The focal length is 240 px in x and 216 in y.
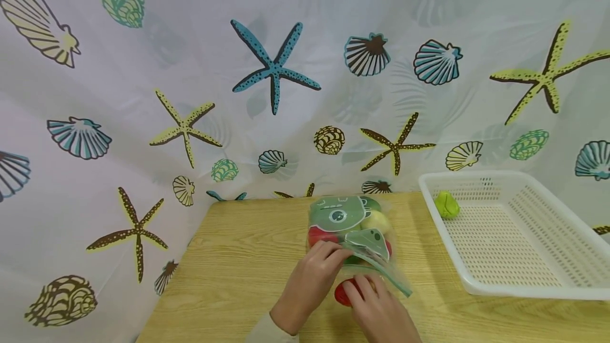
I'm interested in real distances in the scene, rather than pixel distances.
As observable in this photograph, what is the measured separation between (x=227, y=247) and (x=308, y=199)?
28.4cm

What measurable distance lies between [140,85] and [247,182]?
39.7 centimetres

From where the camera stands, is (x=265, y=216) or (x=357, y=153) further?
(x=265, y=216)

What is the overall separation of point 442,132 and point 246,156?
1.729 ft

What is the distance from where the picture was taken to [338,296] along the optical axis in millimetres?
410

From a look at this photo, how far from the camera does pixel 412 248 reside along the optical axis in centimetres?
58.3

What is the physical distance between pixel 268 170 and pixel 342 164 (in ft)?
0.704

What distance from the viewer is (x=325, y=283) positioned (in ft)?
1.214

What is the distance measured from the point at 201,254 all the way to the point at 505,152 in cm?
86.6

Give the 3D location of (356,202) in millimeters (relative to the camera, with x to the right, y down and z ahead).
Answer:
(142, 94, 638)

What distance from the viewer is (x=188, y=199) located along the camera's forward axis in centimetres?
70.8

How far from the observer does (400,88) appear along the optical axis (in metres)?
0.532

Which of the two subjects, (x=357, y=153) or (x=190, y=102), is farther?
(x=357, y=153)

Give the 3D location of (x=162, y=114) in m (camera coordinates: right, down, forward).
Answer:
(-0.320, -0.143, 0.543)

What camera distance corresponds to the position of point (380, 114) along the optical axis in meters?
0.576

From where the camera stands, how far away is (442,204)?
0.609 m

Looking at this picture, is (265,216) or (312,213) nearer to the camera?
(312,213)

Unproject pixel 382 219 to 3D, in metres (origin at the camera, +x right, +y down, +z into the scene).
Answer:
(0.197, 0.135, 0.598)

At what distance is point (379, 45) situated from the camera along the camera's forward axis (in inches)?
18.31

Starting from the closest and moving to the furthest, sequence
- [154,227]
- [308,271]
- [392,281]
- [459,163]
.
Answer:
1. [308,271]
2. [392,281]
3. [154,227]
4. [459,163]

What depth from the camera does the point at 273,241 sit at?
663mm

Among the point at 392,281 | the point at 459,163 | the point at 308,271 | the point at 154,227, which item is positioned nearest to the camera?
the point at 308,271

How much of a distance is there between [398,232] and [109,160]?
2.235ft
